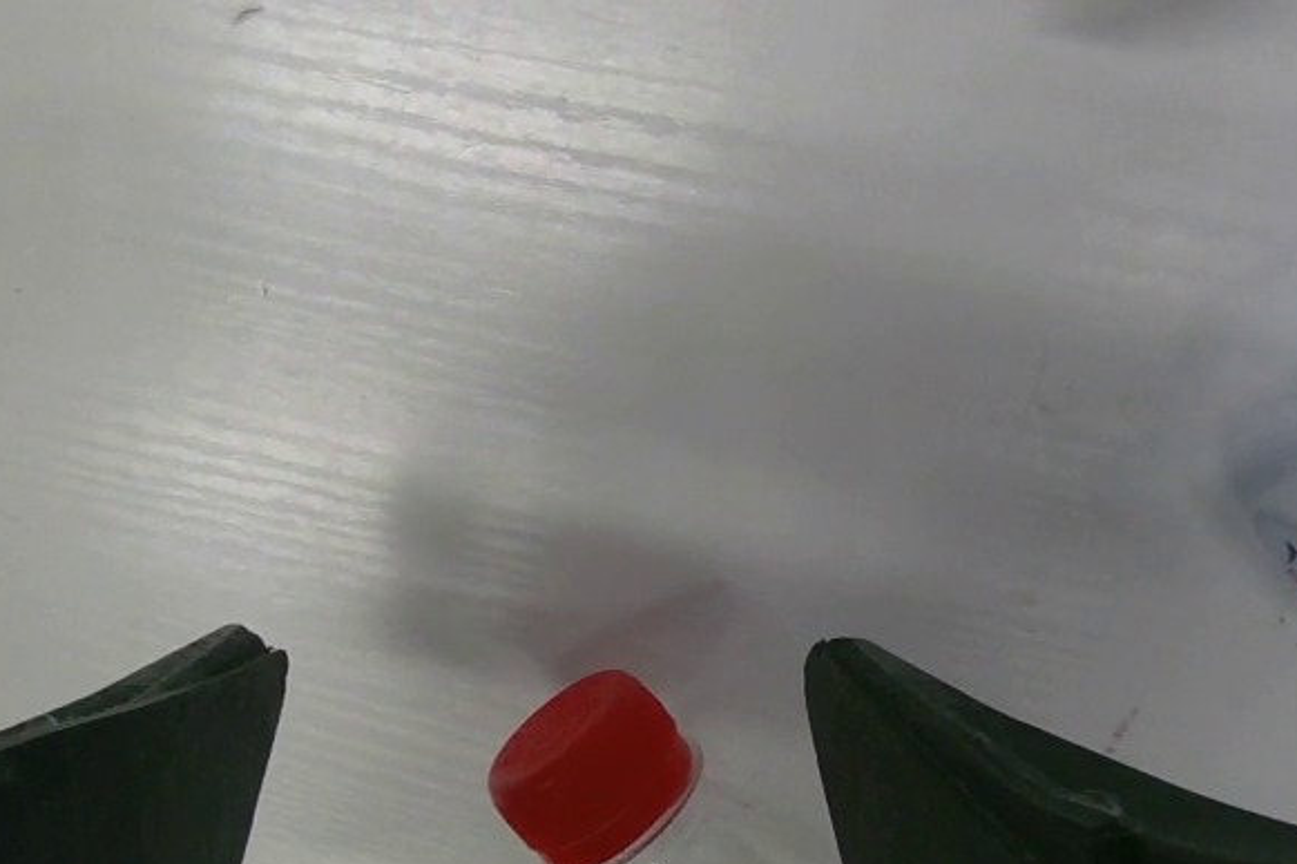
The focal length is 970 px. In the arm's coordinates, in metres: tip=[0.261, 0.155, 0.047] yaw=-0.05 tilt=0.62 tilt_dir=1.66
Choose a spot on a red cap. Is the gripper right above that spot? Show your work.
Red cap: at (592, 771)
Where the gripper would land: (562, 574)
Gap right in the image ~ 0.009 m
Gap up in the image ~ -0.019 m
Image right, in the arm's axes = (cos(yaw), sin(yaw)) = (cos(-0.05), sin(-0.05)) = (0.999, -0.050)
Image up, in the arm's axes = (-sin(yaw), cos(yaw)) = (0.050, 0.999)
Move = gap right * image right + gap up * image up = 0.009 * (0.999, -0.050) + (-0.019) * (0.050, 0.999) = (0.008, -0.019) m
Goal = tip + move = (0.261, 0.155) + (0.008, -0.019) = (0.269, 0.136) m
Length of the move = sqrt(0.008**2 + (-0.019)**2) = 0.021 m
Lined up (within 0.02 m)? 0.021 >= 0.02, so no
